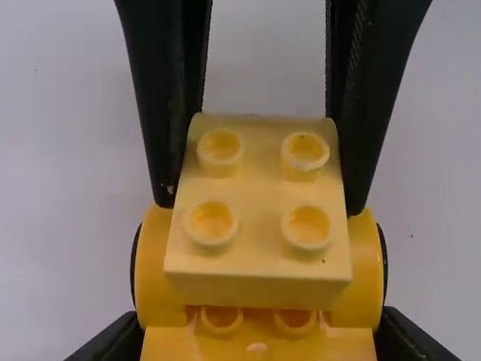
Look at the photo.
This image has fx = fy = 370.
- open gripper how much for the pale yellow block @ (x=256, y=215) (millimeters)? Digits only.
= 33
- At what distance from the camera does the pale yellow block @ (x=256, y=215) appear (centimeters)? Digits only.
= 7.0
